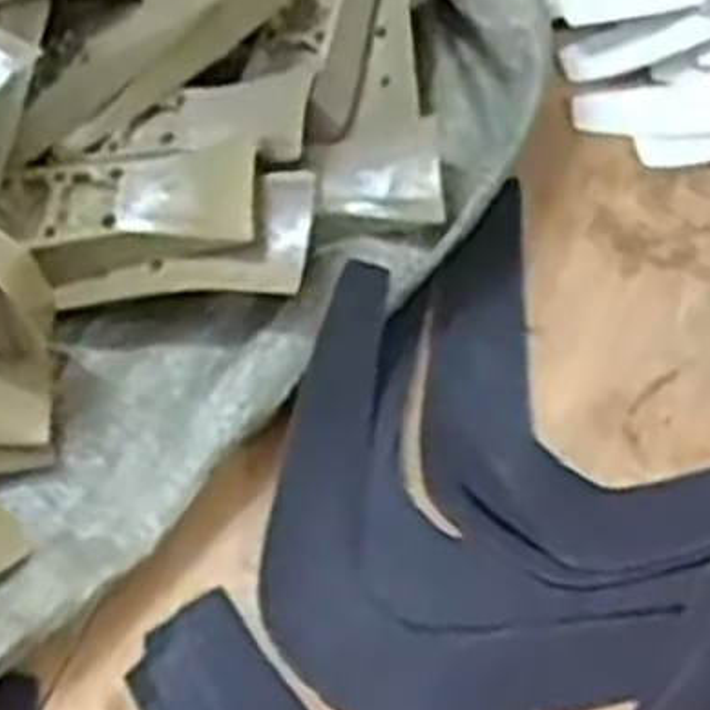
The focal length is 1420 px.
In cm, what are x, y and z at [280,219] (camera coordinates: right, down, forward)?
(-2.4, -4.3, 45.0)

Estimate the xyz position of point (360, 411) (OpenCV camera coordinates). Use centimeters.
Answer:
(0.2, 1.7, 44.1)

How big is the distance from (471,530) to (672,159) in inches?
6.43

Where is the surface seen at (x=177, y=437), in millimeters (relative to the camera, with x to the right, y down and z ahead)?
(-54, 25, 440)

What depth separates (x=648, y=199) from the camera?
0.490 m

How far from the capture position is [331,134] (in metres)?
0.486

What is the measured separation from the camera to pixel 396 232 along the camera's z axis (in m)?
0.463

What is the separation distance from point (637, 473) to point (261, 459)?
115 millimetres

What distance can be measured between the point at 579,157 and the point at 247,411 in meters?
0.155

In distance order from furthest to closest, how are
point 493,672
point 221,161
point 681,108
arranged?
point 681,108 → point 221,161 → point 493,672

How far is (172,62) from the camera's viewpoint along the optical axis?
1.633 feet

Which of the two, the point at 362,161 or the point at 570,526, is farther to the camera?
the point at 362,161

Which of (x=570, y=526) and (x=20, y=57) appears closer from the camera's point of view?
(x=570, y=526)

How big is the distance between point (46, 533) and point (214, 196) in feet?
0.382

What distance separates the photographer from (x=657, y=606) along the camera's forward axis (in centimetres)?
40.8

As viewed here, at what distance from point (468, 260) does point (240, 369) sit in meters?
0.088

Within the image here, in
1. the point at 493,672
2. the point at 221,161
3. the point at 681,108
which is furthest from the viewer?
the point at 681,108

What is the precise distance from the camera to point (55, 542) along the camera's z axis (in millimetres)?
430

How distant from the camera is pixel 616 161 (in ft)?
1.629

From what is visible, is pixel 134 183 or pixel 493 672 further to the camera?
pixel 134 183

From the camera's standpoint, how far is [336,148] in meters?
0.485

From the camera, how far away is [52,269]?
46.7cm

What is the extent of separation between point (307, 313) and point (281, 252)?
0.022m
